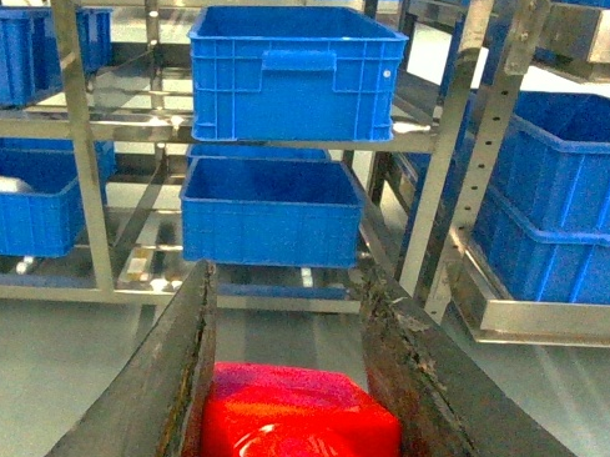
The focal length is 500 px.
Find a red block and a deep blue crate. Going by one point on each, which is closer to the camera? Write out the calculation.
Red block: at (267, 413), depth ≈ 7.5 cm
Deep blue crate: at (252, 211), depth ≈ 113.0 cm
Depths: 7.5 < 113.0
Answer: red block
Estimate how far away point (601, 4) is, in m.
0.733
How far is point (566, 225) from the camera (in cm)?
88.2
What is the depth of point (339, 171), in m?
1.364
